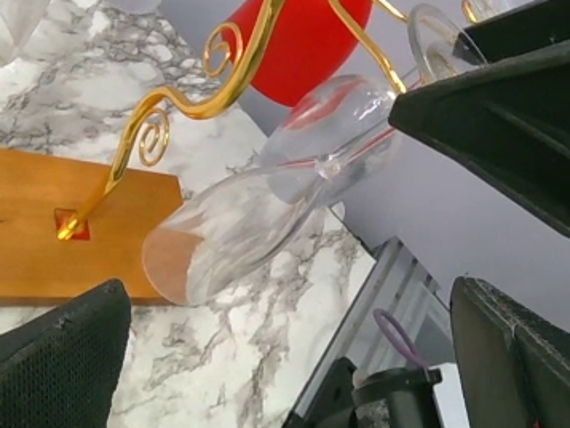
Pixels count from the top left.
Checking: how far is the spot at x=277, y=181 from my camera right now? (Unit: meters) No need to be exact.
0.32 m

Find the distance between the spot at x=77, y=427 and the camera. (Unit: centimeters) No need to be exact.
12 cm

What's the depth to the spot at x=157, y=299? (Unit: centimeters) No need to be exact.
51 cm

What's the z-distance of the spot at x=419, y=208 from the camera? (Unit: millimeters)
751 mm

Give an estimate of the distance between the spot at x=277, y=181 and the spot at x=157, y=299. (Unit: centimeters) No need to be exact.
24 cm

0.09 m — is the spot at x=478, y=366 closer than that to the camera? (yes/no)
No

